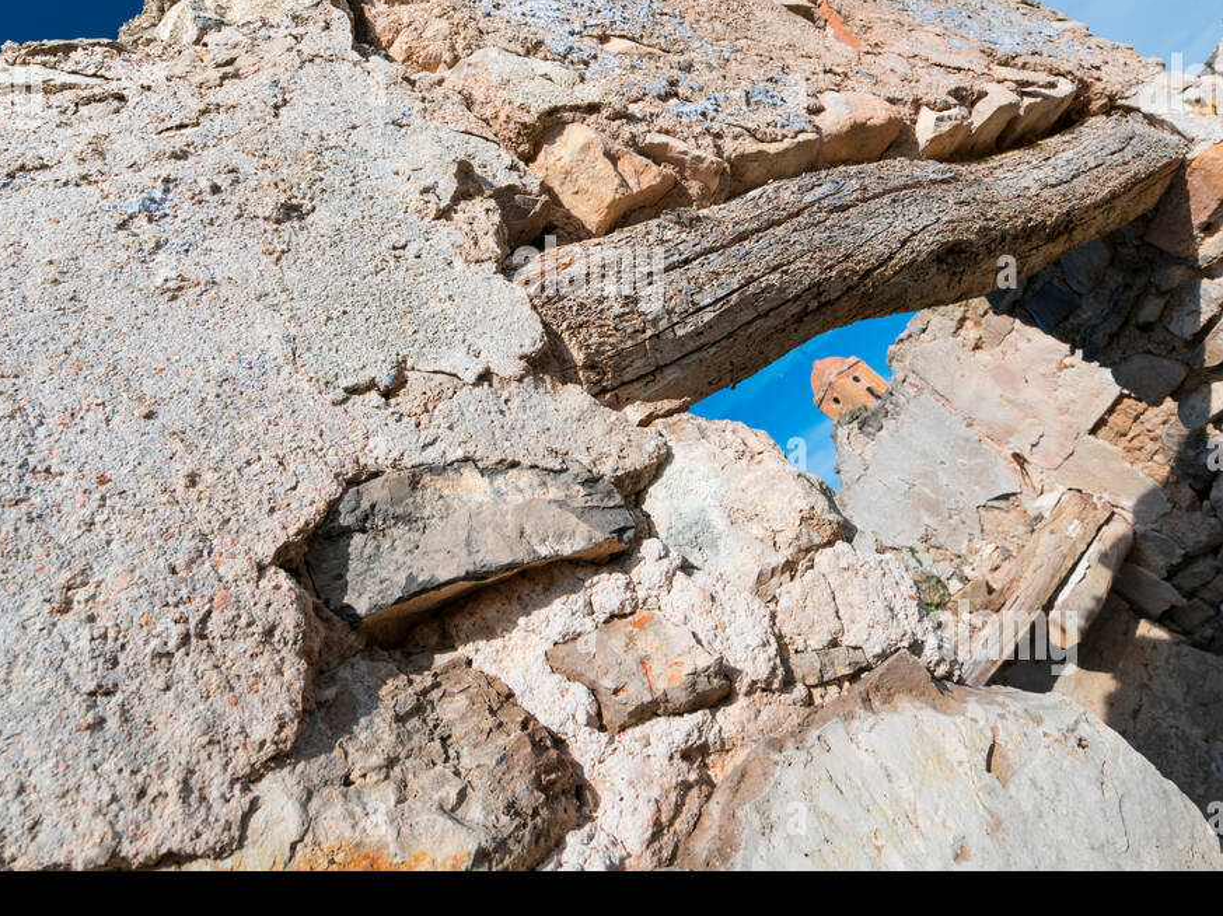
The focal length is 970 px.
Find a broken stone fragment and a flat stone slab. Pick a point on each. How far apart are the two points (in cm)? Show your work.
Broken stone fragment: at (950, 792), depth: about 83.4 cm
Flat stone slab: at (455, 535), depth: about 93.2 cm
Gap across the image: about 48.3 cm
Depth gap = 93.2 - 83.4 = 9.8 cm
Distance = sqrt(gap across the image^2 + depth gap^2) = sqrt(48.3^2 + 9.8^2) = 49.3 cm
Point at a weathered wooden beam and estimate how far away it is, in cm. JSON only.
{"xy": [831, 257], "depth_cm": 130.1}
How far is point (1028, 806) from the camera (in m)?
0.83
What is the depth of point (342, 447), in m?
0.94
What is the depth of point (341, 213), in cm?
112.6
